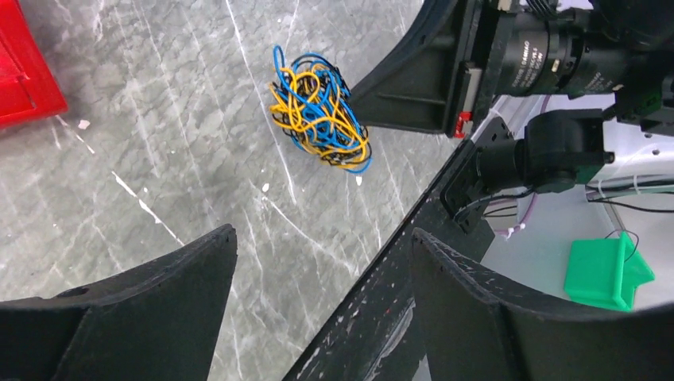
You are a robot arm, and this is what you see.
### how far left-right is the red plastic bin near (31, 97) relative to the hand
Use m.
left 0.172

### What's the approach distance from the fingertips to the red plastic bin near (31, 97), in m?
0.085

